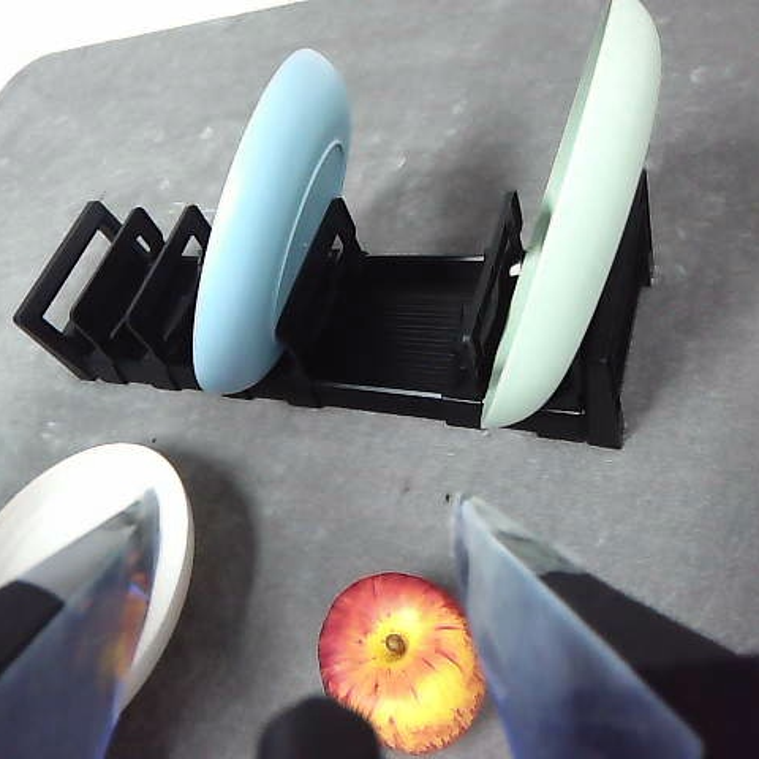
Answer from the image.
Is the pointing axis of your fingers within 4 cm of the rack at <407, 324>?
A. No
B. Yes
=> A
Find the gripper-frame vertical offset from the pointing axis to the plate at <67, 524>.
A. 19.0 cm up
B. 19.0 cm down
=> B
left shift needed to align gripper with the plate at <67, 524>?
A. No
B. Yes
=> B
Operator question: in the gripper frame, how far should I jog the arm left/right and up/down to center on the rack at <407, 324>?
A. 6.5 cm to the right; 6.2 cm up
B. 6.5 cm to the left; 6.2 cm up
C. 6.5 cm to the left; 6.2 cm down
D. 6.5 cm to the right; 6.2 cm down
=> D
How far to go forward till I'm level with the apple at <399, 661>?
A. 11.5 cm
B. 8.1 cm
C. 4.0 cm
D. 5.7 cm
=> A
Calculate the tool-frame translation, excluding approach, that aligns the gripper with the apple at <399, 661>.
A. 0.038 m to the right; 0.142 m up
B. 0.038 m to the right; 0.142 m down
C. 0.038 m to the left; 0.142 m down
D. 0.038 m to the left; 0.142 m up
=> B
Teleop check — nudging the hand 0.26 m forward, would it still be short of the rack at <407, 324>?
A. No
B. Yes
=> B
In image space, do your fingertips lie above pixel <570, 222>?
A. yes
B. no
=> B
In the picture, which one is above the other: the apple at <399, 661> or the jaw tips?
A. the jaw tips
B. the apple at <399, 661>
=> A
